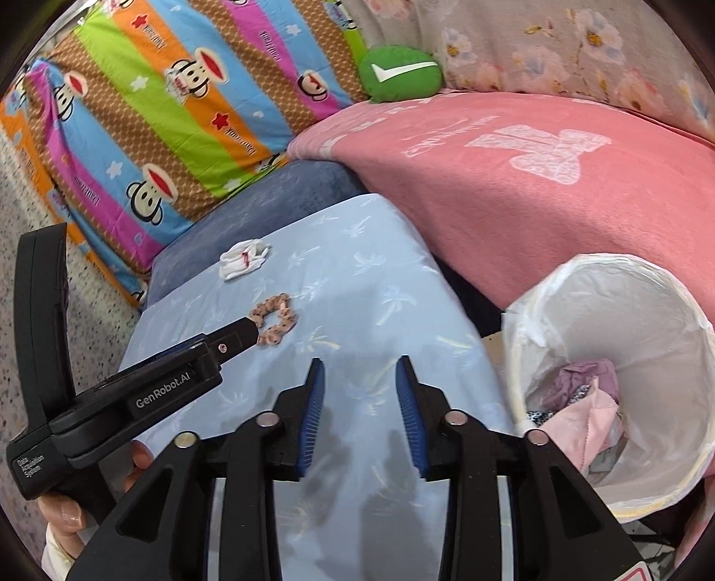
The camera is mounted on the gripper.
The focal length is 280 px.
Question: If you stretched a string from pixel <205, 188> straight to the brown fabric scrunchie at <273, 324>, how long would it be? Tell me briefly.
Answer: Roughly 81.4 cm in a straight line.

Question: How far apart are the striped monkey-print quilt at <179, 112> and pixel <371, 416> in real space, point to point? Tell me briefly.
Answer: It's about 103.7 cm.

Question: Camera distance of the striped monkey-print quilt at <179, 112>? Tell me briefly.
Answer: It's about 61.9 cm away.

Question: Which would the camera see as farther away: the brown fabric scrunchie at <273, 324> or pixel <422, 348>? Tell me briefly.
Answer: The brown fabric scrunchie at <273, 324> is more distant.

